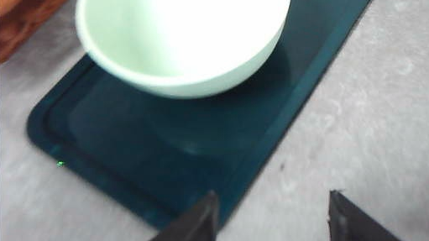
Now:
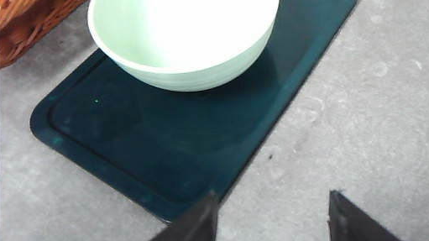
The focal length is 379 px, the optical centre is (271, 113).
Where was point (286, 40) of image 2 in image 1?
[300, 32]
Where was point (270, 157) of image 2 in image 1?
[282, 167]
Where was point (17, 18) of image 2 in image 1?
[3, 16]
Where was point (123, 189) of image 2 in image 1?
[126, 204]
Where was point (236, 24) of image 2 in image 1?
[244, 16]
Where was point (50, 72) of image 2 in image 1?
[45, 71]
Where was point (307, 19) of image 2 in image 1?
[323, 7]
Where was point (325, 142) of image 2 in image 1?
[342, 150]
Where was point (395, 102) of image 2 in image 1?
[421, 104]
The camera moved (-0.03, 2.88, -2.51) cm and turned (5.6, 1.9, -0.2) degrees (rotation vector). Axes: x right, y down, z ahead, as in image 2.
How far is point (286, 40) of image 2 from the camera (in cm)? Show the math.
Match in image 1: (300, 32)
Lens distortion: small
Without the rotation = (300, 32) rotated by (-5.6, -1.9, 0.2) degrees = (287, 70)
Disparity in y = 70 - 40 = 30 px
Pixels from centre = 70 - 113 = -43 px
Depth = (focal length * move down - pixels from centre * move ahead) / disparity = (379 * 2.88 - (-43) * (-2.51)) / 30 = (1091.52 - 107.93) / 30 = 983.59 / 30 = 32.8 cm
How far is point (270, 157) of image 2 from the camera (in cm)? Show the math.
Match in image 1: (282, 167)
Lens distortion: small
Without the rotation = (282, 167) rotated by (-5.6, -1.9, 0.2) degrees = (269, 205)
Disparity in y = 205 - 157 = 48 px
Pixels from centre = 205 - 113 = 92 px
Depth = (focal length * move down - pixels from centre * move ahead) / disparity = (379 * 2.88 - 92 * (-2.51)) / 48 = (1091.52 - (-230.92)) / 48 = 1322.44 / 48 = 27.6 cm
